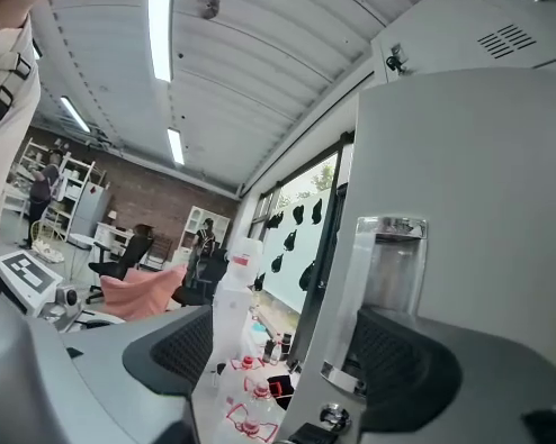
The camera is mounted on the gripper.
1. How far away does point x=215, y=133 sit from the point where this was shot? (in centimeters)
~249.2 centimeters
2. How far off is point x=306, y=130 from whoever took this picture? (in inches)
~70.8 inches
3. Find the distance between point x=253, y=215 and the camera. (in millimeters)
~3758 millimeters
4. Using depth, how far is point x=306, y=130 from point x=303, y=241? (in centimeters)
~125.2 centimeters
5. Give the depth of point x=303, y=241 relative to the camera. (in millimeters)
~1732 millimeters
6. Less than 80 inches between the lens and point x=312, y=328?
yes
